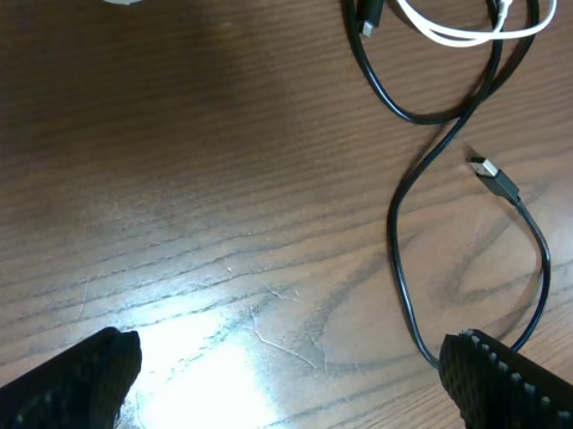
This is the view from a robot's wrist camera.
**Question:** Of the two, point [457, 23] and point [529, 334], which one is farther back?
**Answer:** Point [529, 334].

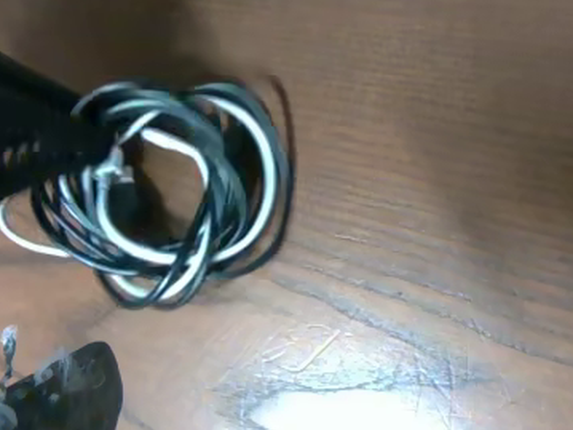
**Question:** Of the two, point [410, 99] and point [71, 248], which one is farther back?
**Answer:** Point [71, 248].

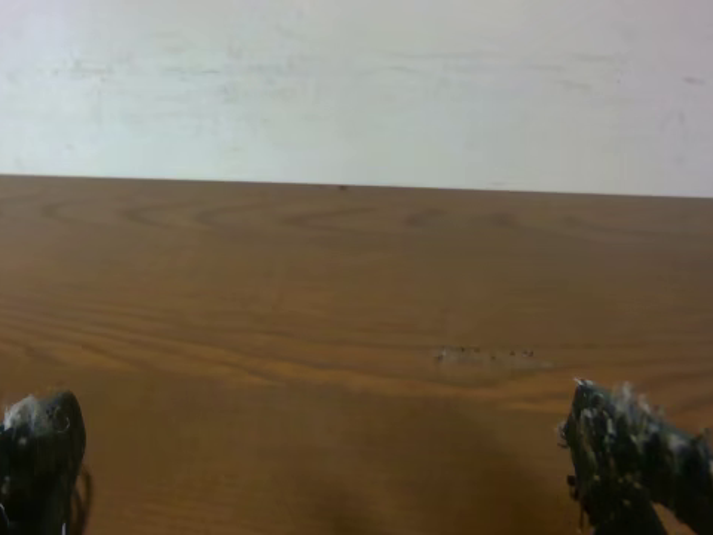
**Question:** Of the two, point [336, 385] and point [452, 235], which one is farther back?
**Answer:** Point [452, 235].

